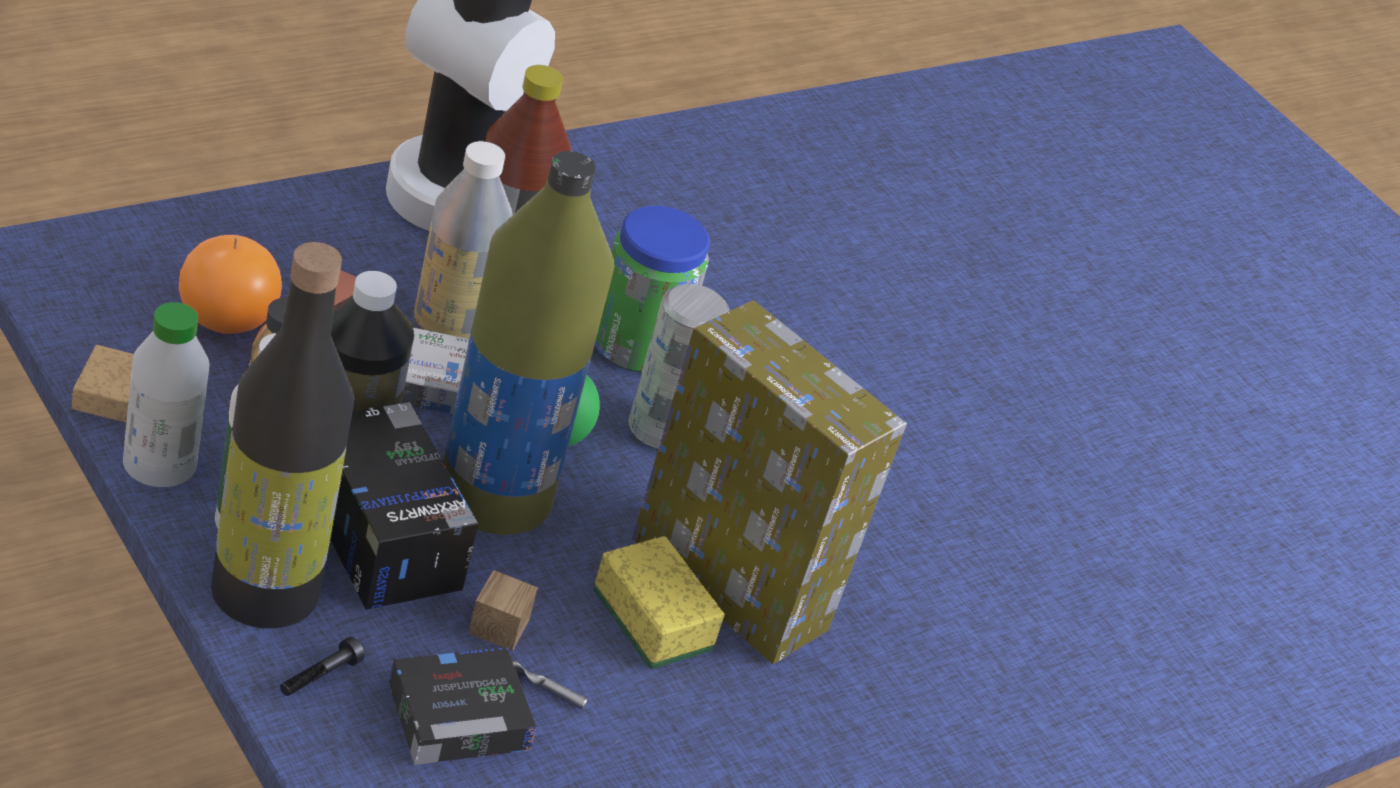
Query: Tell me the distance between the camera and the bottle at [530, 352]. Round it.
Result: around 1.7 metres
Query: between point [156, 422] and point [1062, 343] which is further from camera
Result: point [1062, 343]
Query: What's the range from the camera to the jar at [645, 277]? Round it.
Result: around 1.9 metres
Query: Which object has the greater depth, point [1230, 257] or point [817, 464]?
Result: point [1230, 257]
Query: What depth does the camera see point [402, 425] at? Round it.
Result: around 1.8 metres
